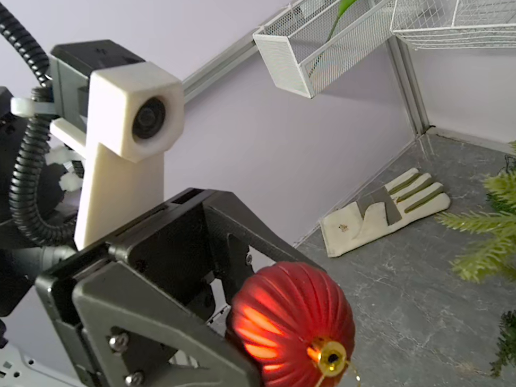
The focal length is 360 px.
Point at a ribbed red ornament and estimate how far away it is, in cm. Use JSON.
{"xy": [293, 325], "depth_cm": 13.2}
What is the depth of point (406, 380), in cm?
49.3
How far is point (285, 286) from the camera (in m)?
0.138
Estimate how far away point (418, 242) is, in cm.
64.4
